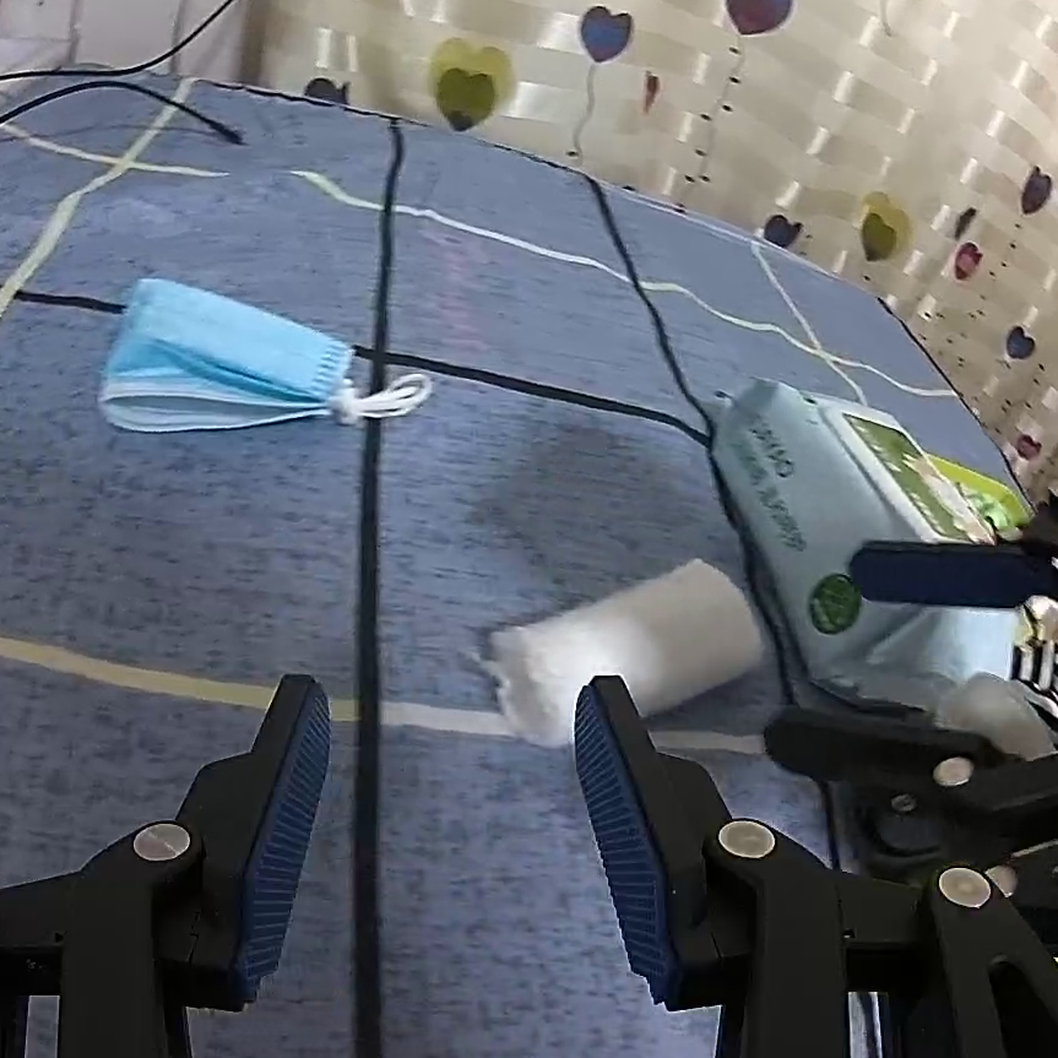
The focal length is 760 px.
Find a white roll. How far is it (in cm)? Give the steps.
Location: (684, 631)
Edge pixels: (605, 599), (647, 715)
Size in pixels = sqrt((647 - 605)^2 + (715 - 599)^2) = 123 px
Physical size ≈ 3.9 cm
Distance from the camera = focal length * physical size / size in pixels = 760 * 3.9 / 123 = 24.1 cm
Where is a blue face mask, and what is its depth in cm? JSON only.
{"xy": [194, 359], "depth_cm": 24.4}
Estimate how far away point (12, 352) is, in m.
0.250
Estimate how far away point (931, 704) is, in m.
0.226
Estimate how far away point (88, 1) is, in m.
0.508
